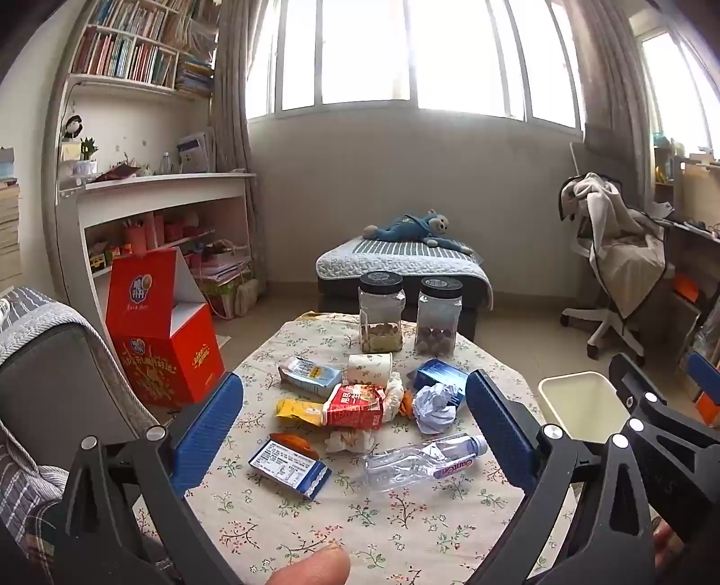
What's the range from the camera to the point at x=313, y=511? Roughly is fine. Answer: 26 cm.
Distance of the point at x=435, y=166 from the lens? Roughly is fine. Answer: 124 cm.
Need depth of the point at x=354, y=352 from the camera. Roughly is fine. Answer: 61 cm.
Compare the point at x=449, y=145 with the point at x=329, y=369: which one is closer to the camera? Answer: The point at x=329, y=369.
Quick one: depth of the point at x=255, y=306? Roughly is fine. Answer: 150 cm.
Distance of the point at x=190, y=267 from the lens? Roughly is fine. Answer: 124 cm.
